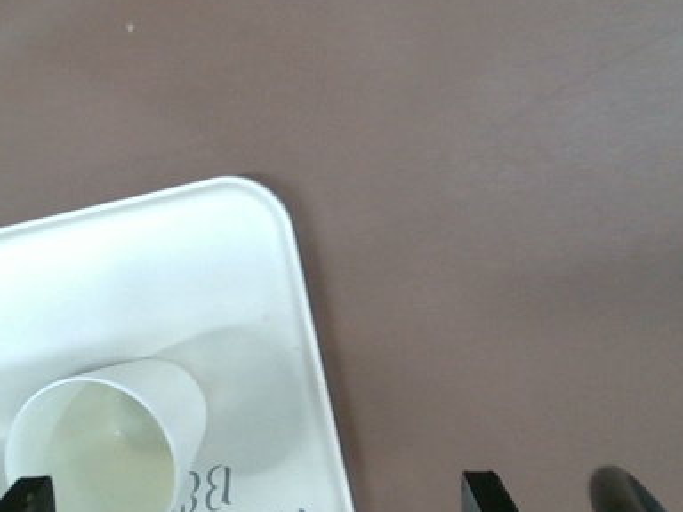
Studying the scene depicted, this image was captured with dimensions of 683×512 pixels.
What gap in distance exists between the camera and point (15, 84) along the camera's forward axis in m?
0.360

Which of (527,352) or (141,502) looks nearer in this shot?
(141,502)

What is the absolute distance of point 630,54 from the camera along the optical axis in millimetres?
337

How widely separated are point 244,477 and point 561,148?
23.3 cm

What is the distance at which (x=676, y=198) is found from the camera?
1.116 feet

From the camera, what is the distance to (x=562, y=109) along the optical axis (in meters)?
0.341

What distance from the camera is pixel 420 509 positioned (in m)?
0.360

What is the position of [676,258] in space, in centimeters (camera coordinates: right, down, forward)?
(16.2, 0.1, 34.2)

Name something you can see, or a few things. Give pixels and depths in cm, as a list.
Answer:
- tray (264, 265): 35.4 cm

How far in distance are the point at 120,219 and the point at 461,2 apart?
20.7 cm

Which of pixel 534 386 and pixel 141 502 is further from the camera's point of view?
pixel 534 386

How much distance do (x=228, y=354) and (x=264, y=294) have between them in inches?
1.47

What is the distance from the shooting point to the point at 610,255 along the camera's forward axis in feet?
1.129

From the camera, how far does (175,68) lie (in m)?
0.353

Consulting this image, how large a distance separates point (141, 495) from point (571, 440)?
214 millimetres

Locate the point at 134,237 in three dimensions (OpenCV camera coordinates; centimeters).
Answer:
(-11.0, -1.0, 35.8)

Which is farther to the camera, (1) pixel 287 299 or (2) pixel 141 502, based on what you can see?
(1) pixel 287 299

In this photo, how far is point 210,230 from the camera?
354mm
